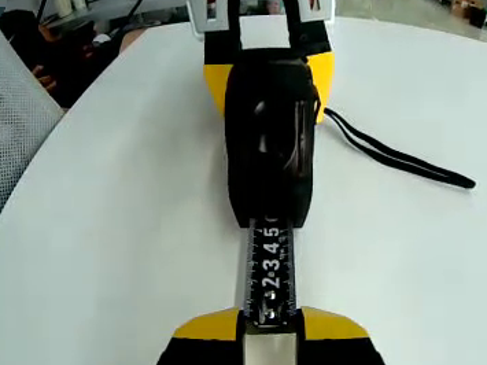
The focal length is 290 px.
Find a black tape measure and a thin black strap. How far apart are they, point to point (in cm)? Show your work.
Black tape measure: pixel (270, 290), depth: about 12.2 cm
Thin black strap: pixel (388, 157), depth: about 20.7 cm
Offset across the image: about 10.9 cm
Depth offset = 20.7 - 12.2 = 8.5 cm
Distance = sqrt(offset across the image^2 + depth offset^2) = sqrt(10.9^2 + 8.5^2) = 13.8 cm
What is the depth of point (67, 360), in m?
0.108
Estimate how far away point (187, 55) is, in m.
0.350
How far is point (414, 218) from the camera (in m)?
0.172
